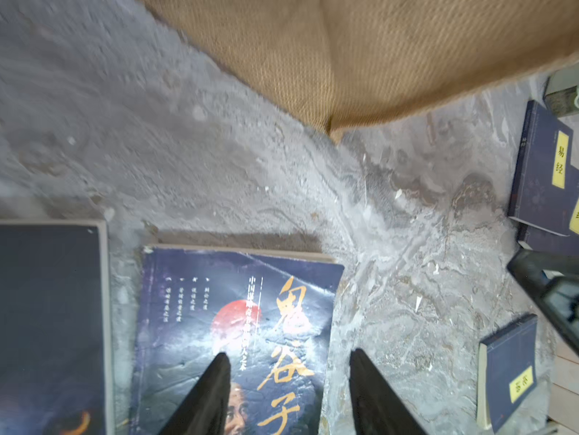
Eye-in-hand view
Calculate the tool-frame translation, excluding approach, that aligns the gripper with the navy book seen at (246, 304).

Left by 1.3 inches, down by 1.7 inches

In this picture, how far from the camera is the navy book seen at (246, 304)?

7.1 inches

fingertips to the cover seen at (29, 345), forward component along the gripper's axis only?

1.0 inches

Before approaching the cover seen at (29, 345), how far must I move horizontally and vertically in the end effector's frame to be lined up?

Left by 5.4 inches, down by 0.9 inches

